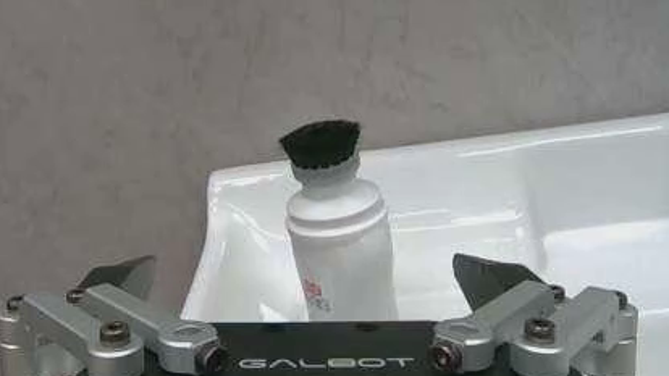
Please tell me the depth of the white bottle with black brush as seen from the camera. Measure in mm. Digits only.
234

